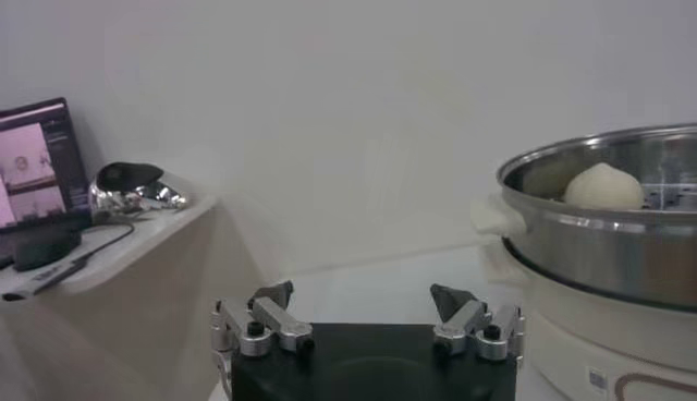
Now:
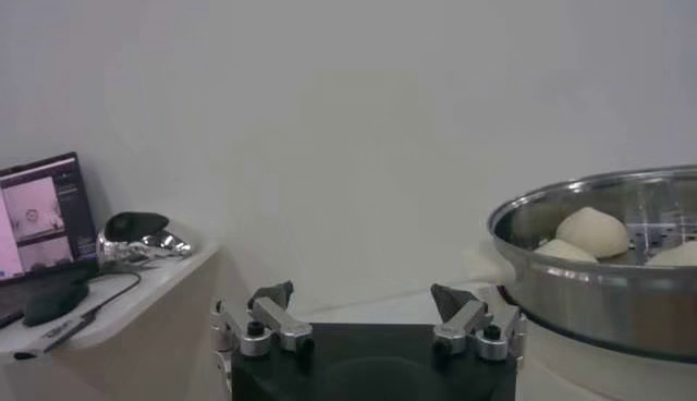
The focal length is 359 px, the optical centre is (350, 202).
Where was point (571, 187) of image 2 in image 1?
[587, 144]
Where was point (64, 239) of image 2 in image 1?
[56, 188]
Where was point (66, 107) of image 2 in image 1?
[53, 48]
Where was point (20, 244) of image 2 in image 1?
[10, 193]
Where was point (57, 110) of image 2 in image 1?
[42, 51]
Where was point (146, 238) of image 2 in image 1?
[140, 188]
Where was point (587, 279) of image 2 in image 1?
[601, 227]
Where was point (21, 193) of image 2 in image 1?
[7, 139]
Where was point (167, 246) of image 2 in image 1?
[162, 198]
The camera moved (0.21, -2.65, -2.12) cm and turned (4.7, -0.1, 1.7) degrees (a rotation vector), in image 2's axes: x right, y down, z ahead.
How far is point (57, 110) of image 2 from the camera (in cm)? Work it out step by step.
In image 1: (42, 51)
Lens distortion: small
With the camera's turn undone = (42, 51) rotated by (-4.7, 0.1, -1.7) degrees = (48, 94)
Parallax in y = 94 - 110 = -16 px
Pixels from centre = 94 - 202 = -108 px
Depth = (focal length * move down - pixels from centre * move ahead) / parallax = (359 * (-2.65) - (-108) * (-2.12)) / (-16) = (-951.35 - 228.96) / (-16) = -1180.31 / (-16) = 73.8 cm
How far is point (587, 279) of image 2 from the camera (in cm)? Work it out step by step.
In image 1: (601, 227)
Lens distortion: small
With the camera's turn undone = (601, 227) rotated by (-4.7, 0.1, -1.7) degrees = (605, 249)
Parallax in y = 249 - 279 = -30 px
Pixels from centre = 249 - 202 = 47 px
Depth = (focal length * move down - pixels from centre * move ahead) / parallax = (359 * (-2.65) - 47 * (-2.12)) / (-30) = (-951.35 - (-99.64)) / (-30) = -851.71 / (-30) = 28.4 cm
